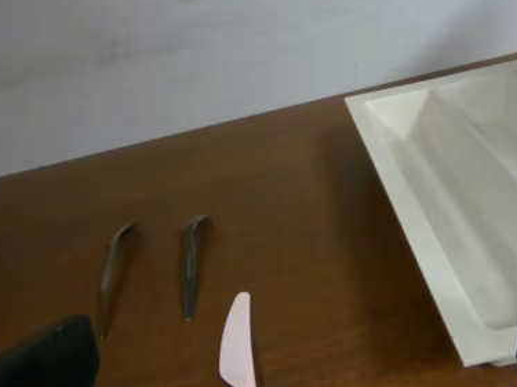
Relative to the camera, the pale plastic knife at (x=235, y=360) sits at a depth of 29 cm.
The in-plane displacement between the gripper axis and the pale plastic knife at (x=235, y=360) amounts to 5 cm left and 16 cm down.
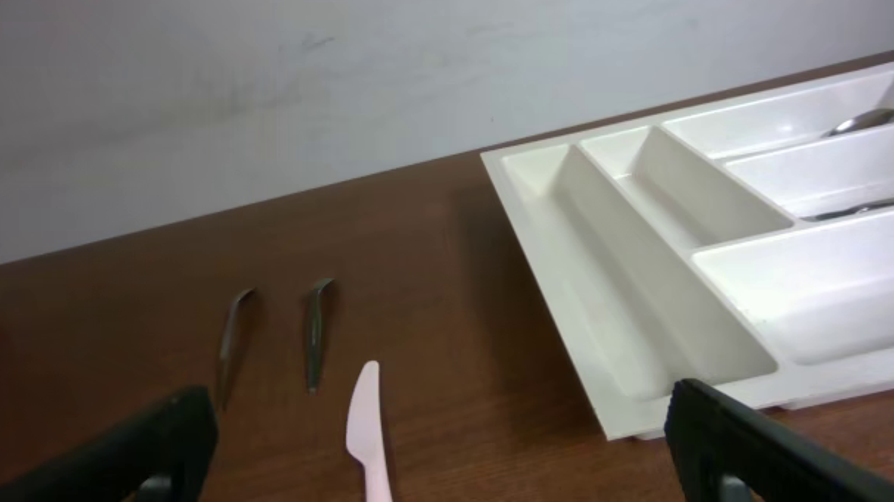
Relative to the camera, the pale plastic knife at (x=363, y=433) sits at a depth of 29 cm.
The in-plane displacement between the gripper axis and the pale plastic knife at (x=363, y=433) amounts to 5 cm left and 16 cm down.
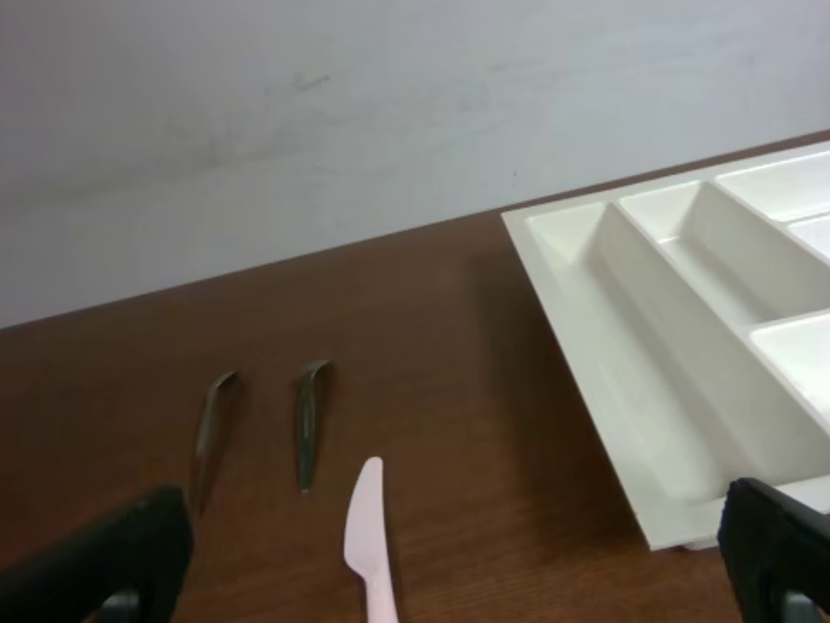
Relative to the camera, the pale plastic knife at (x=363, y=539) sits at a depth of 29 cm.
The in-plane displacement between the gripper axis and the pale plastic knife at (x=363, y=539) amounts to 5 cm left and 16 cm down.
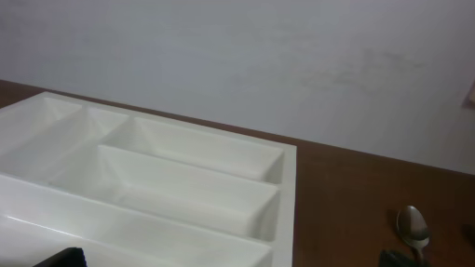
Relative to the camera, the spoon at (x=412, y=227) sits at a depth of 39 cm.
